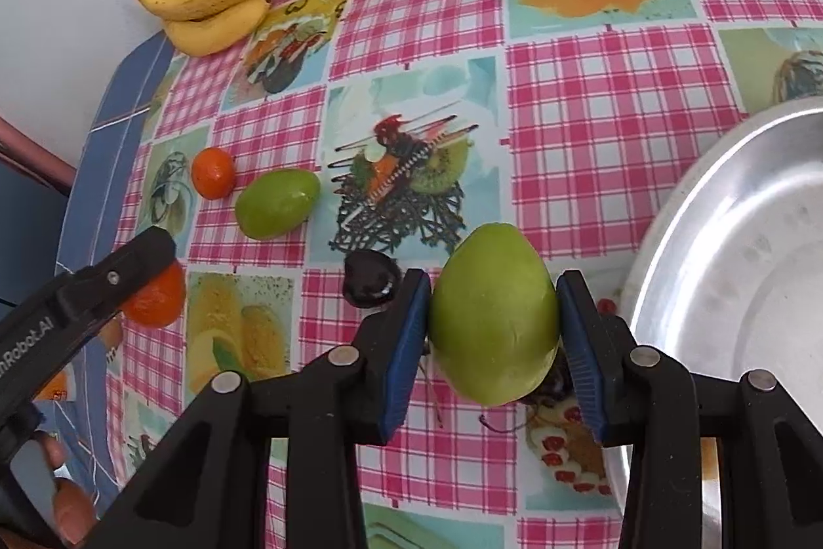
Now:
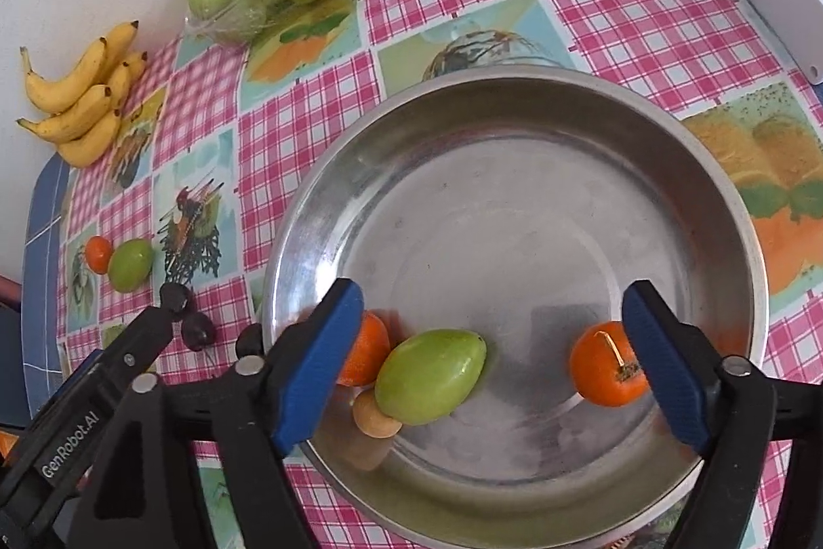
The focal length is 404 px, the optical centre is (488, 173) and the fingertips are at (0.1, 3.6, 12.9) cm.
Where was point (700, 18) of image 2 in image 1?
out of view
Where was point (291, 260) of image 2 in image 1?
[661, 270]
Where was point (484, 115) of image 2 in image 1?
out of view
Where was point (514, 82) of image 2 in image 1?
out of view
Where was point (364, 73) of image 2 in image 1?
[706, 50]
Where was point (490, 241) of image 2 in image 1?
out of view
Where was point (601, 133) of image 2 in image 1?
out of view
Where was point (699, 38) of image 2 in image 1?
out of view
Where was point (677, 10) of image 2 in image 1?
out of view
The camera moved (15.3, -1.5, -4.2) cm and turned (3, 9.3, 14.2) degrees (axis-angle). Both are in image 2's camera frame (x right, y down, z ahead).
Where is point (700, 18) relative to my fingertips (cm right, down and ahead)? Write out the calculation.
Same point in image 1: out of view, so can't triangulate
Depth ≈ 22.4 cm
Right of the camera ≈ 13.8 cm
Down from the camera ≈ -10.2 cm
Offset = (right, down, depth) − fingertips = (13.8, -10.2, 22.4) − (0.1, 3.6, 12.9) = (13.7, -13.8, 9.5) cm
Between the fingers? no
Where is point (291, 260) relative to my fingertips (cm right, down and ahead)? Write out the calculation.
Same point in image 1: (661, 270)
Lens distortion: too large to triangulate
Depth ≈ 19.0 cm
Right of the camera ≈ -10.3 cm
Down from the camera ≈ 4.5 cm
Offset = (right, down, depth) − fingertips = (-10.3, 4.5, 19.0) − (0.1, 3.6, 12.9) = (-10.4, 0.9, 6.1) cm
Between the fingers? no
